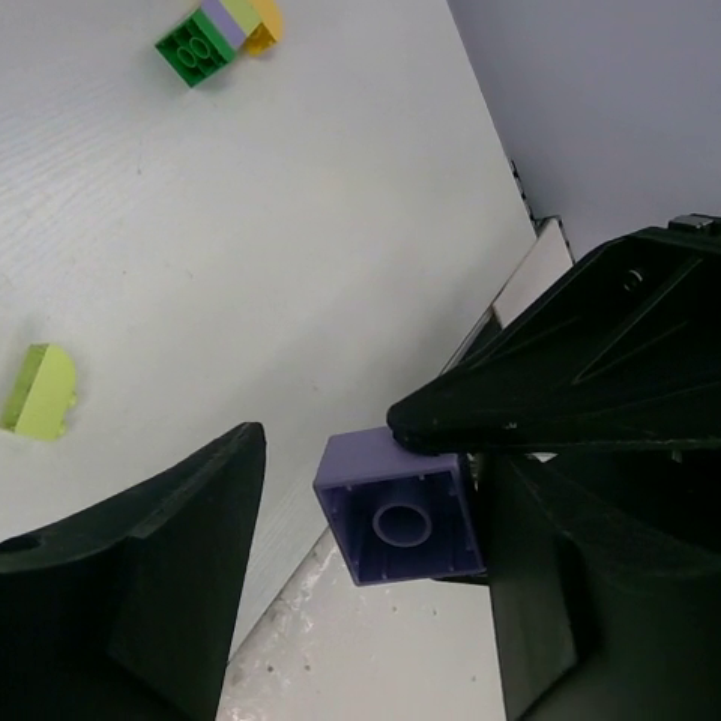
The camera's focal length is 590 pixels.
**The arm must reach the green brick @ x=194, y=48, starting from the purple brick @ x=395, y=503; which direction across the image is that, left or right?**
left

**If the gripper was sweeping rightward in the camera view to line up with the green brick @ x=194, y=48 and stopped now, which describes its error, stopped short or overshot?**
overshot

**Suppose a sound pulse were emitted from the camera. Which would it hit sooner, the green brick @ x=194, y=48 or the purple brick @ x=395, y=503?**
the purple brick

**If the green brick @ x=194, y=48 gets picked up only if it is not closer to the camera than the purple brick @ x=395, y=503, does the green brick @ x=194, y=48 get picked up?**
yes

